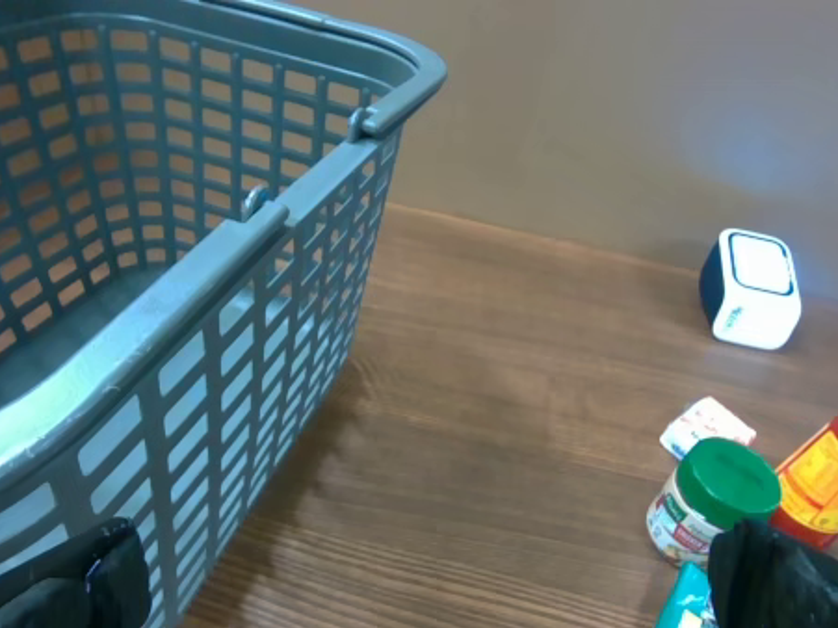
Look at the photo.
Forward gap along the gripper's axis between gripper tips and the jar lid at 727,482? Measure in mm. 260 millimetres
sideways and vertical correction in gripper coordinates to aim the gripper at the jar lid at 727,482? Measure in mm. 201 millimetres to the right, then 203 millimetres down
